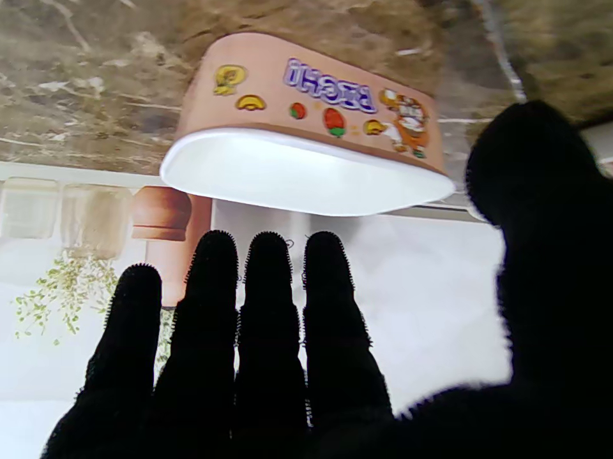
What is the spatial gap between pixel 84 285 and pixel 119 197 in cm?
12.8

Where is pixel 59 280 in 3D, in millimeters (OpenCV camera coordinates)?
(-327, 68, 427)

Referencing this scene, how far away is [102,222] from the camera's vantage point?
453 millimetres

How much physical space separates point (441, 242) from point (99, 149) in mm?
519

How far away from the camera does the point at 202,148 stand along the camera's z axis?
0.168 m

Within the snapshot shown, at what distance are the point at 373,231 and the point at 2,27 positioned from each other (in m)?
0.499

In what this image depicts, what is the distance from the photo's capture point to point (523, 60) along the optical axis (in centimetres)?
18.9

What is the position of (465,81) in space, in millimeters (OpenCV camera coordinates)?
(89, -84, 207)

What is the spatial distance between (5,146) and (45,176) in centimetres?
12.1

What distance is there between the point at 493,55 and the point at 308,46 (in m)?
0.093

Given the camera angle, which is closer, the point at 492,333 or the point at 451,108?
the point at 451,108

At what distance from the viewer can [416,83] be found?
20.8cm

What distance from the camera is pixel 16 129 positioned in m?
0.272

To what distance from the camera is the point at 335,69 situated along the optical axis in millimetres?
180

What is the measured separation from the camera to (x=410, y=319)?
1.872ft

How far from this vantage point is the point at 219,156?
0.590ft

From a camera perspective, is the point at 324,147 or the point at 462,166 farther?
the point at 462,166

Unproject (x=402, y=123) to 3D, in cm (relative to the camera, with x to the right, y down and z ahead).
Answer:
(5.2, -5.8, 19.7)

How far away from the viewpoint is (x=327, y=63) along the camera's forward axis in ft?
0.583

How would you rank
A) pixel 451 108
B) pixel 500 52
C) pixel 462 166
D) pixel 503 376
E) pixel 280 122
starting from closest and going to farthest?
pixel 280 122, pixel 500 52, pixel 451 108, pixel 462 166, pixel 503 376

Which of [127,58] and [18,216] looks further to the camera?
[18,216]

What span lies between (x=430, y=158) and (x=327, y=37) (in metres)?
0.085

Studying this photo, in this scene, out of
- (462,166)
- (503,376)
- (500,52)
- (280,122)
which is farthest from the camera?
(503,376)
